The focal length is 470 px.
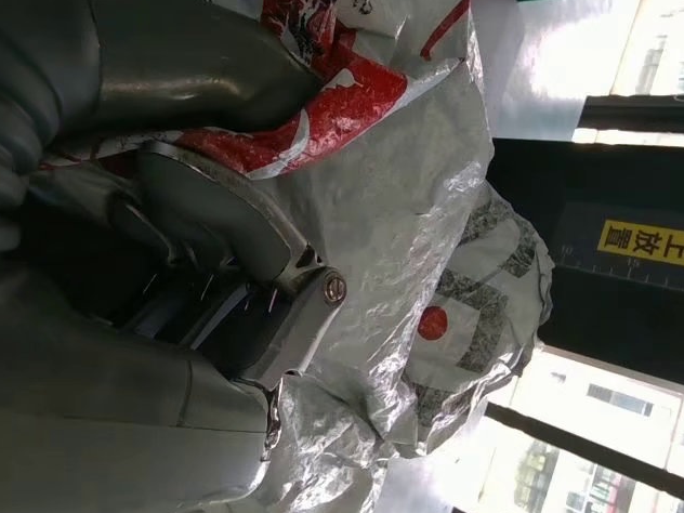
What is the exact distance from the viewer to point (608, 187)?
0.916ft

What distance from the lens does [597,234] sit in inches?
10.78

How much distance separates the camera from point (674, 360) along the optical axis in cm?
23.8

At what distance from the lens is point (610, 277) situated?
0.264 metres

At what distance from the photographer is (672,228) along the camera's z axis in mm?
255

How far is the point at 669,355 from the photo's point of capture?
0.240m

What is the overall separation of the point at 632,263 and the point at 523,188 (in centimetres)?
7.9

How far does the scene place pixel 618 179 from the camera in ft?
0.913

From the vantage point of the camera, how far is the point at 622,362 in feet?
0.825

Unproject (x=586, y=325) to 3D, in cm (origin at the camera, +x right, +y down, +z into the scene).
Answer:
(13.8, 3.9, 26.5)

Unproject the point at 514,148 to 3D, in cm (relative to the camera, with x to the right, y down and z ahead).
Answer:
(11.6, -7.3, 31.7)

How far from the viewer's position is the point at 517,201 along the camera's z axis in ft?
0.996

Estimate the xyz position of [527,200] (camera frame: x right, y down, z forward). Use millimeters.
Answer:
(119, -36, 301)
